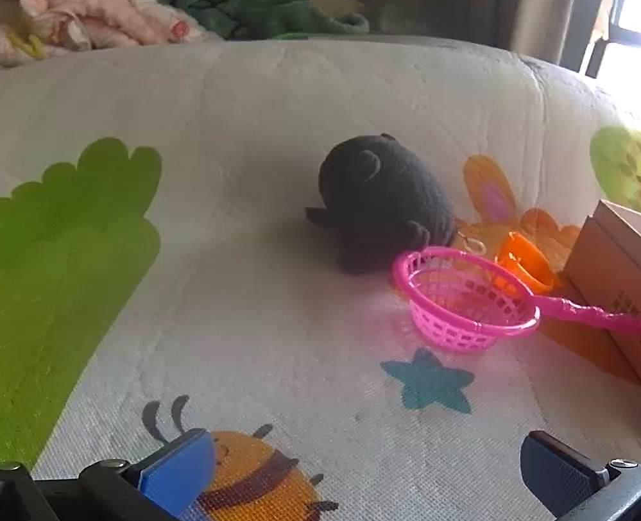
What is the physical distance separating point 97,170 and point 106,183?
0.01 meters

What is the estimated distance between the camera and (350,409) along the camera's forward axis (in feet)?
0.62

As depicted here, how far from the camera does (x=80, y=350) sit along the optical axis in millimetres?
190

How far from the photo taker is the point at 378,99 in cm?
37.1

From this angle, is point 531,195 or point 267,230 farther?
point 531,195

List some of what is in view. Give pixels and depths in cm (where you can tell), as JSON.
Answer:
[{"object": "pink toy net", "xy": [467, 302]}, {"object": "printed play mat", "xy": [172, 310], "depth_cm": 22.6}, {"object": "black plush", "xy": [383, 199], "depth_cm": 26.4}, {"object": "orange toy", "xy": [524, 264]}]

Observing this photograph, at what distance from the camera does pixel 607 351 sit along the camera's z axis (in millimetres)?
263

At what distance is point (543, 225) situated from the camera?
38.1 centimetres

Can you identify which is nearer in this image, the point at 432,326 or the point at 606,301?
the point at 432,326

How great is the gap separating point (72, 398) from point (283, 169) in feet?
0.73

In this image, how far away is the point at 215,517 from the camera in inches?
5.32

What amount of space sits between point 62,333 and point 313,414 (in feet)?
0.40

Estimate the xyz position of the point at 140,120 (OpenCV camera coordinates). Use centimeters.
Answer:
(-13.5, -10.7, 33.3)

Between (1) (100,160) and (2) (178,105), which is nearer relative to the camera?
(1) (100,160)

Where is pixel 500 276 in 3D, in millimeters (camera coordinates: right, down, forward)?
(102, 8, 260)

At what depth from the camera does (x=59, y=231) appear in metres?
0.27

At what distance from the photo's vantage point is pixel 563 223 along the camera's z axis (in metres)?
0.39

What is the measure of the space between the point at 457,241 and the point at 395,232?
0.10 meters
